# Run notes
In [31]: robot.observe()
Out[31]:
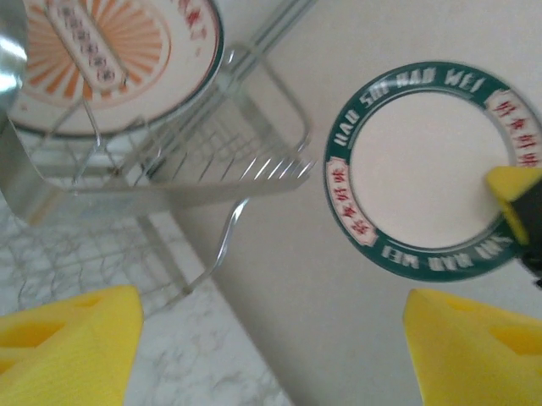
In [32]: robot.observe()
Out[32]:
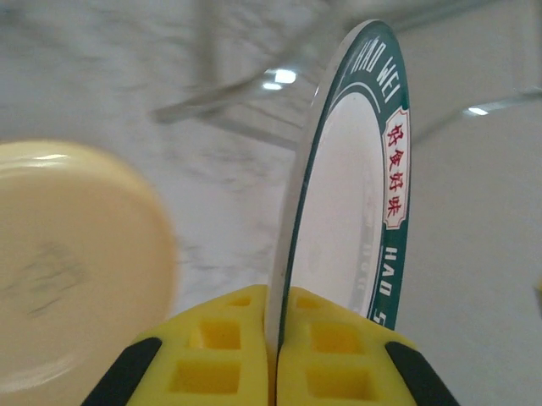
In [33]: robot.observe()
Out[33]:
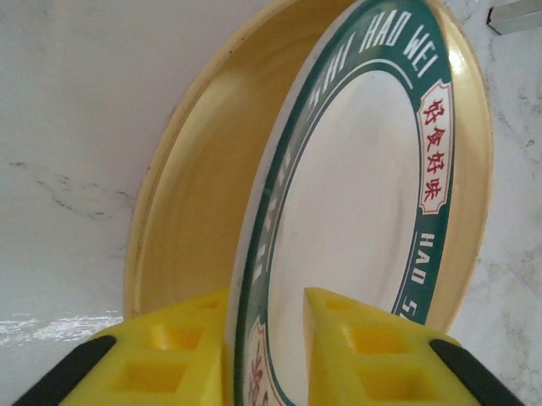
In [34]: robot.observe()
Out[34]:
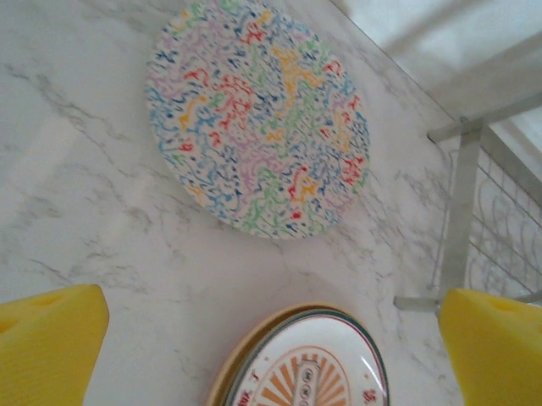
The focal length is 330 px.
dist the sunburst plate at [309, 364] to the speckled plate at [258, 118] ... 0.238 m
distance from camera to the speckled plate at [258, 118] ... 0.329 m
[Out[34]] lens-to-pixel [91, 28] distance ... 0.281 m
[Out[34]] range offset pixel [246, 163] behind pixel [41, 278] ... 0.084 m
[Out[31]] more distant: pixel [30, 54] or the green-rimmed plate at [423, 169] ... the green-rimmed plate at [423, 169]
